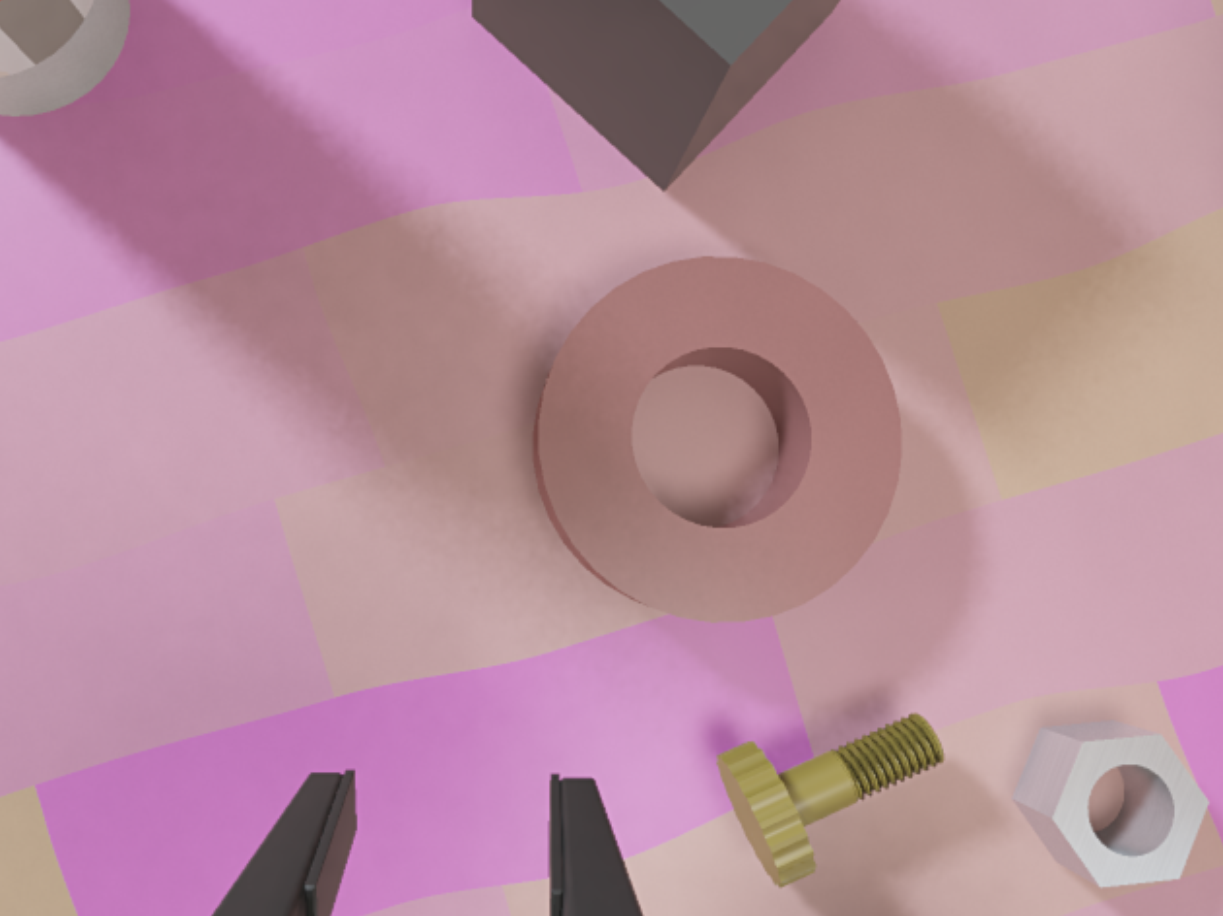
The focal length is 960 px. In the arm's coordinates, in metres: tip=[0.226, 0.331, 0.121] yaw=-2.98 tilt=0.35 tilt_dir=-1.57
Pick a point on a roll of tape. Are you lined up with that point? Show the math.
Roll of tape: at (802, 396)
Where the gripper would land: (461, 725)
Error right in the picture ≈ 0.060 m
Error up in the picture ≈ 0.061 m
Picture right, in the arm's axes = (cos(yaw), sin(yaw)) = (cos(-2.98), sin(-2.98)) = (-0.987, -0.161)
Picture up, in the arm's axes = (-sin(yaw), cos(yaw)) = (0.161, -0.987)
Move = error right · picture right + error up · picture up = 0.060 · (-0.987, -0.161) + 0.061 · (0.161, -0.987) = (-0.049, -0.070) m
New position = tip + move = (0.226, 0.331) + (-0.049, -0.070) = (0.177, 0.261) m
Distance to move = √((-0.049)² + (-0.070)²) = 0.085 m
Lined up (within 0.02 m)? 0.085 ≥ 0.02, so no
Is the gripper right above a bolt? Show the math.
Bolt: at (818, 788)
Where the gripper would land: (461, 725)
Error right in the picture ≈ 0.063 m
Error up in the picture ≈ -0.007 m
Picture right, in the arm's axes = (cos(yaw), sin(yaw)) = (cos(-2.98), sin(-2.98)) = (-0.987, -0.161)
Picture up, in the arm's axes = (-sin(yaw), cos(yaw)) = (0.161, -0.987)
Move = error right · picture right + error up · picture up = 0.063 · (-0.987, -0.161) + (-0.007) · (0.161, -0.987) = (-0.063, -0.003) m
New position = tip + move = (0.226, 0.331) + (-0.063, -0.003) = (0.163, 0.328) m
Distance to move = √((-0.063)² + (-0.003)²) = 0.063 m
Lined up (within 0.02 m)? 0.063 ≥ 0.02, so no
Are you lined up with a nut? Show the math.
Nut: at (1142, 817)
Where the gripper would land: (461, 725)
Error right in the picture ≈ 0.128 m
Error up in the picture ≈ -0.015 m
Picture right, in the arm's axes = (cos(yaw), sin(yaw)) = (cos(-2.98), sin(-2.98)) = (-0.987, -0.161)
Picture up, in the arm's axes = (-sin(yaw), cos(yaw)) = (0.161, -0.987)
Move = error right · picture right + error up · picture up = 0.128 · (-0.987, -0.161) + (-0.015) · (0.161, -0.987) = (-0.129, -0.006) m
New position = tip + move = (0.226, 0.331) + (-0.129, -0.006) = (0.097, 0.325) m
Distance to move = √((-0.129)² + (-0.006)²) = 0.129 m
Lined up (within 0.02 m)? 0.129 ≥ 0.02, so no
